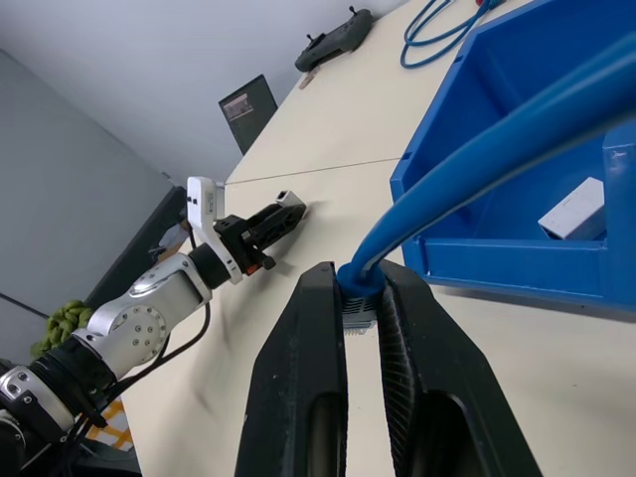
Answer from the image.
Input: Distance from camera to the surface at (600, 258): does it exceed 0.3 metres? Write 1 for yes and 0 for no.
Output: 0
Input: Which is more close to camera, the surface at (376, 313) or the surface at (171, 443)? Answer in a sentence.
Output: It looks like the surface at (376, 313) is nearer.
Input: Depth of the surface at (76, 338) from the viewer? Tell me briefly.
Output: About 0.329 metres from the camera.
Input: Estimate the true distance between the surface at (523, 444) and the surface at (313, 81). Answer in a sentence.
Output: The distance is about 0.775 metres.
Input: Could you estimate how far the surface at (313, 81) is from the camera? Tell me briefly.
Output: 0.755 metres, roughly.
